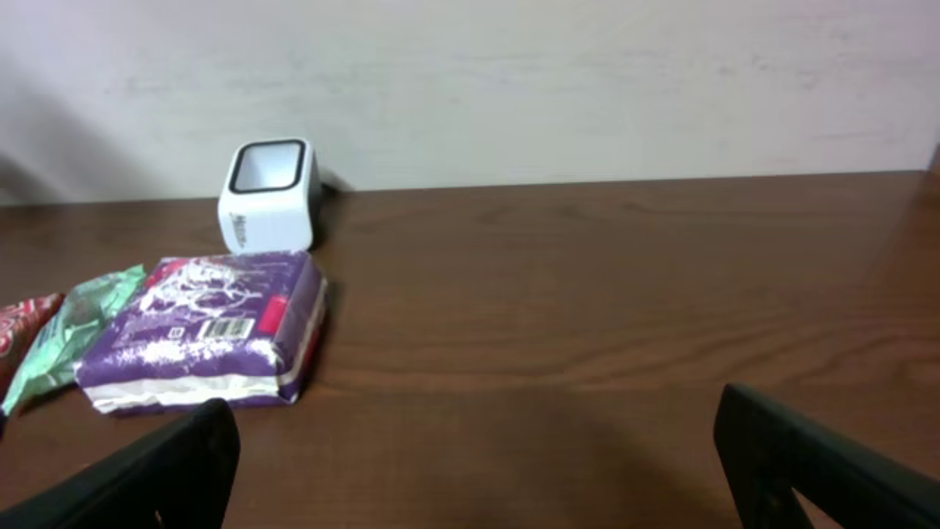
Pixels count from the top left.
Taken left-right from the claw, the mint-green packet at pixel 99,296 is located 28.7 cm to the left.
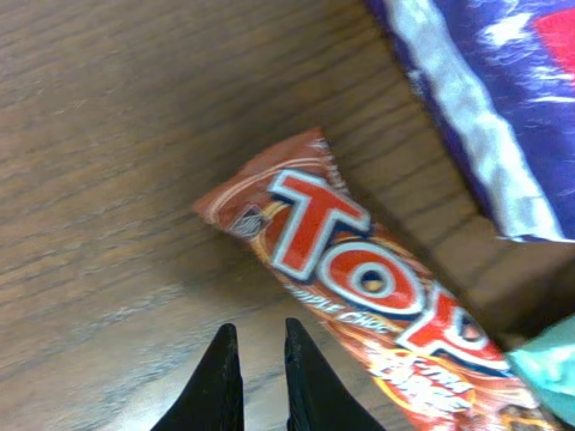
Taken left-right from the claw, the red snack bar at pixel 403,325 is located 4.7 cm to the right.
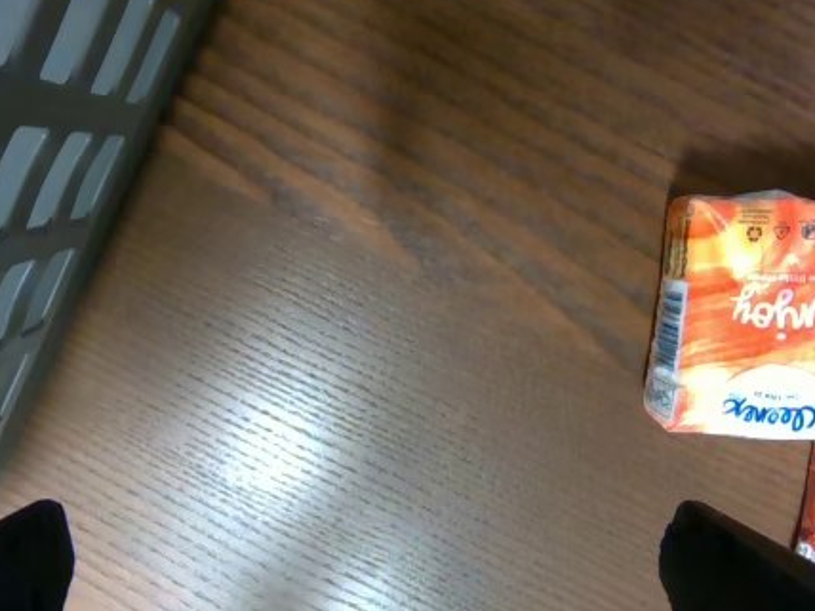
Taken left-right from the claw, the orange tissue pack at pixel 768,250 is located 12.2 cm to the right.
